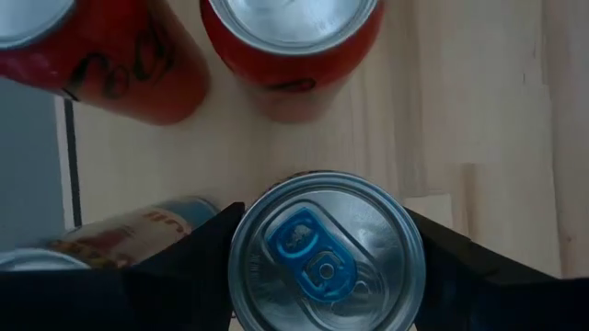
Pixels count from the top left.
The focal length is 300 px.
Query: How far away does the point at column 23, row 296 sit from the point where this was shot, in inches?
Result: Roughly 1.3 in.
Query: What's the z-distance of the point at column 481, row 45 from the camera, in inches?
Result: Roughly 10.2 in.
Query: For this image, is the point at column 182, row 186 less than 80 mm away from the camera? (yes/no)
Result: No.
